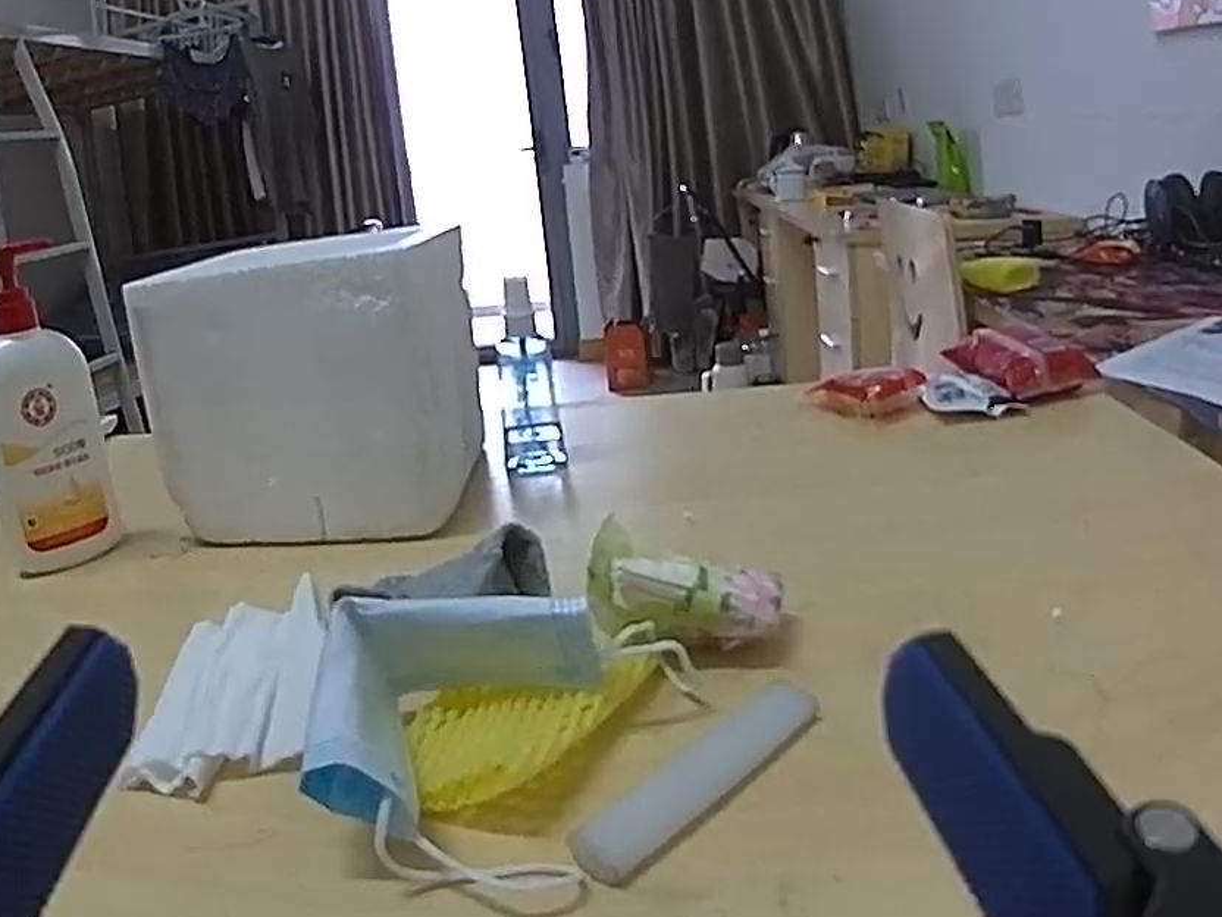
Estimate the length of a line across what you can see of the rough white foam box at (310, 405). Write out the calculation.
True size ≈ 16.8 cm
Edge pixels: (288, 242), (329, 539)
Apparent size = √((329 − 288)² + (539 − 242)²) = 300 px
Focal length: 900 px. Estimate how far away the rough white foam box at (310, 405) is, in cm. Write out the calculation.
Depth = focal length × true size ÷ apparent size = 900 × 16.8 ÷ 300 = 50.4 cm
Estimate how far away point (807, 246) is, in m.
2.558
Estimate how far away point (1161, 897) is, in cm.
5.3
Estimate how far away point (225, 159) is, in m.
3.930
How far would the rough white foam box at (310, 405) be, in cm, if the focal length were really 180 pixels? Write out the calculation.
Depth = focal length × true size ÷ apparent size = 180 × 16.8 ÷ 300 = 10.1 cm
